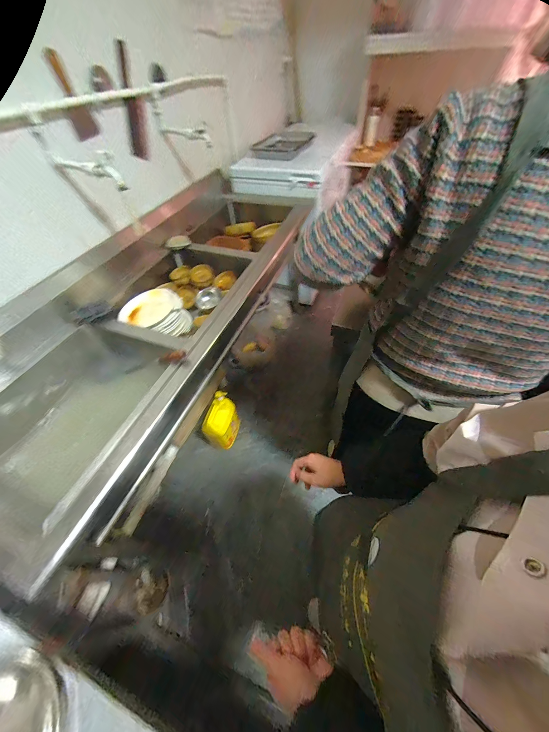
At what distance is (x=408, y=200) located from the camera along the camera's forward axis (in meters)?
0.35

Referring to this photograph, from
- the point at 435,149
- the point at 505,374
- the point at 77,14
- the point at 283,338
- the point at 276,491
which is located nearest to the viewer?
the point at 435,149

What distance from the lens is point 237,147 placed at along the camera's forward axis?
1437mm

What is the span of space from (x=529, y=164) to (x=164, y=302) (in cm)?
103.7

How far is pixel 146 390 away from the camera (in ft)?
3.37

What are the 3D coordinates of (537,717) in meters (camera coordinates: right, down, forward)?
(0.136, 0.181, 0.133)

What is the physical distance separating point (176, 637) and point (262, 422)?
0.96m

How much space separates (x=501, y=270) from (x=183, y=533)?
1.43m

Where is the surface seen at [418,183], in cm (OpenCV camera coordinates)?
(18.7, -23.8, 33.4)

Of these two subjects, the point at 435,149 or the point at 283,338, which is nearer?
the point at 435,149

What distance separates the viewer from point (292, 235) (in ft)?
4.82

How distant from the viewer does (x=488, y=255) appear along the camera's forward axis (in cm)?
32.5

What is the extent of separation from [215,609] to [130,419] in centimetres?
91.9

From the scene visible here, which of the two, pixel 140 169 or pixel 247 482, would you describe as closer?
pixel 140 169

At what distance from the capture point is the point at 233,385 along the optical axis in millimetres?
1629

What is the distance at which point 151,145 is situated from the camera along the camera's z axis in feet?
3.57

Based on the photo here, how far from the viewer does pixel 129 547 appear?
1058 mm

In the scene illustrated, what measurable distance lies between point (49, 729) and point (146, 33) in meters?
2.13

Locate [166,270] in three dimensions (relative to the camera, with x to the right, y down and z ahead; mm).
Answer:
(-524, -467, 1254)

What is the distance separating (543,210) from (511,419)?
0.821 feet

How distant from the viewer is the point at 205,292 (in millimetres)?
1059

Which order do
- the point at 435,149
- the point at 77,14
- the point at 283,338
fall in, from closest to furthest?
the point at 435,149, the point at 77,14, the point at 283,338

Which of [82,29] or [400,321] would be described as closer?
[400,321]
